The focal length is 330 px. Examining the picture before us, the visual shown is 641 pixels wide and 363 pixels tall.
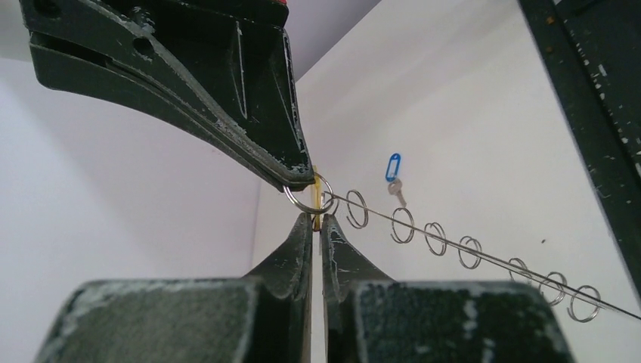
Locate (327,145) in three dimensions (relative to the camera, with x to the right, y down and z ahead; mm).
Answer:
(12, -81, 712)

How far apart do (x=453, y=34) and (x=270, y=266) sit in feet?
1.81

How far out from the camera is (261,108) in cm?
14.5

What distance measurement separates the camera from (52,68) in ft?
0.44

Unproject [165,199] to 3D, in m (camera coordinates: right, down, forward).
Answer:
(-0.363, 0.038, 0.748)

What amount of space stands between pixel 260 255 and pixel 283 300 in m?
0.79

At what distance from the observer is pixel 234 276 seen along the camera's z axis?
0.79 metres

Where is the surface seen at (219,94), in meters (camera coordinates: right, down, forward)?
(-0.044, -0.038, 0.138)

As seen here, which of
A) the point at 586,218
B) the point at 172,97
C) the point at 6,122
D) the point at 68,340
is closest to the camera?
the point at 68,340

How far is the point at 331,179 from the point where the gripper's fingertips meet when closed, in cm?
51.6

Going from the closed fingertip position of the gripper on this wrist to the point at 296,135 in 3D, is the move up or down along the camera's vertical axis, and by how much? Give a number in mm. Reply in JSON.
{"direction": "up", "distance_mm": 38}

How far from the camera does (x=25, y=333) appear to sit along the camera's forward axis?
530mm

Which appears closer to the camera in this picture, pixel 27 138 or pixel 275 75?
pixel 275 75

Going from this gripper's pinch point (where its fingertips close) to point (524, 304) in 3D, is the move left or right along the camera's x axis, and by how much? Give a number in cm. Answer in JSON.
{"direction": "right", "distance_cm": 2.2}

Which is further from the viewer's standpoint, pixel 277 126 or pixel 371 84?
pixel 371 84

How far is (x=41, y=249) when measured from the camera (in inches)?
22.82

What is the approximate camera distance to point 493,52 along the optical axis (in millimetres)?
448

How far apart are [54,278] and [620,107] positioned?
33.44 inches

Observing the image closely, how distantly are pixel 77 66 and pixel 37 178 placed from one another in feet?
2.13

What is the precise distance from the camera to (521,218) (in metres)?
0.35

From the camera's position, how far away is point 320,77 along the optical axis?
0.83 meters

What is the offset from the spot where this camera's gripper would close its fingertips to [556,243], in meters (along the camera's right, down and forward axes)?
(0.236, 0.043, 0.172)

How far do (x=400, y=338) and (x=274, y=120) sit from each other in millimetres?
124

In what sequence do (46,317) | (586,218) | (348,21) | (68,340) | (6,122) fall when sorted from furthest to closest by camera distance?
(348,21) > (6,122) > (46,317) > (586,218) > (68,340)

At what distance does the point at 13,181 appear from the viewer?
0.59 m

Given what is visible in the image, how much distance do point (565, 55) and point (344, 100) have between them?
0.41m

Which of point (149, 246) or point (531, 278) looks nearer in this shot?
point (531, 278)
